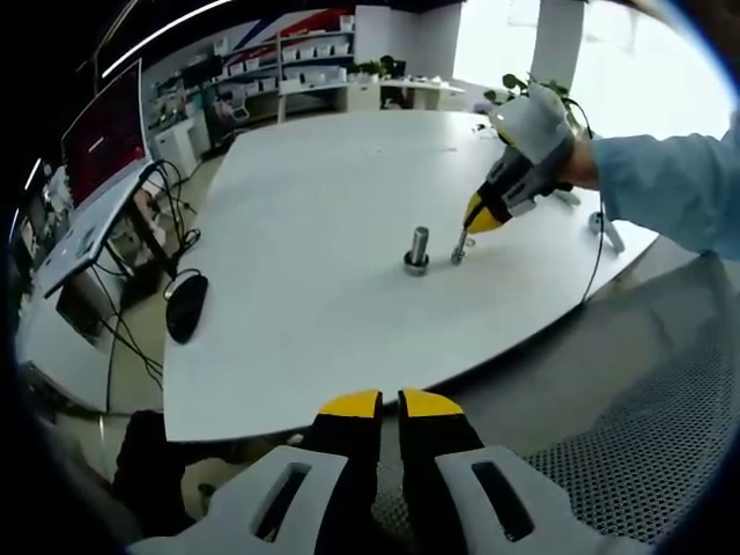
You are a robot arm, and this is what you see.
pixel (386, 111) or pixel (505, 391) nearer to camera
Return JSON.
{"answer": "pixel (505, 391)"}
What is the depth value of pixel (221, 116), in inches? Return JSON.
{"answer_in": 110.2}
Pixel (271, 93) nearer to the lens than pixel (297, 286)? Return JSON.
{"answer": false}
Could you estimate how far pixel (278, 153) is from the camera, in inches? Return JSON.
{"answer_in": 25.3}
depth from camera for pixel (290, 243)
Answer in inches. Return JSON.
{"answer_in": 14.9}
how far away is pixel (505, 391) from pixel (386, 111)
Answer in inches. Return JSON.
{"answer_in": 48.9}
what's the real distance pixel (297, 286) to pixel (278, 153)
Answer in inches. Return JSON.
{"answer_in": 22.1}
